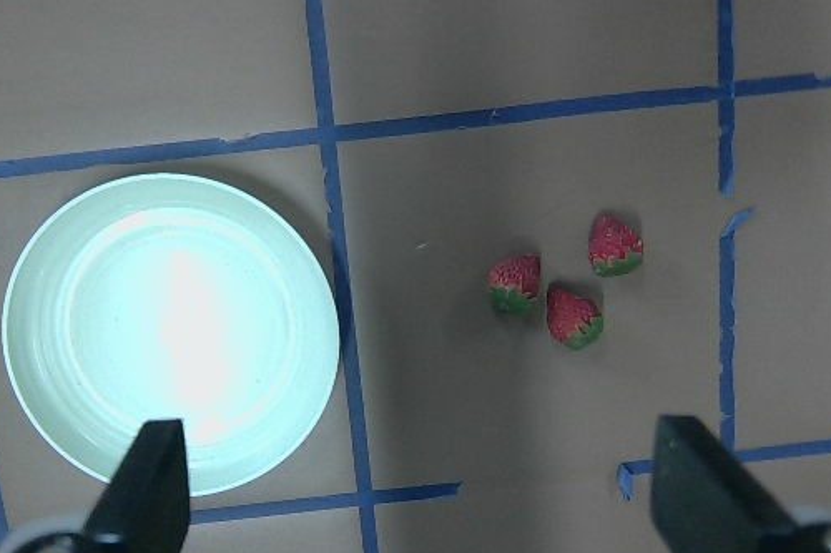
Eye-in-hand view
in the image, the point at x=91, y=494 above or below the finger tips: Below.
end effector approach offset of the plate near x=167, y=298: 30.2 cm.
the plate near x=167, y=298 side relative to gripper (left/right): Left.
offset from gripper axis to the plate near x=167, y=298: Left: 13.6 cm; down: 5.4 cm.
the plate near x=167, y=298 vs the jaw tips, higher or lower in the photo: Higher.
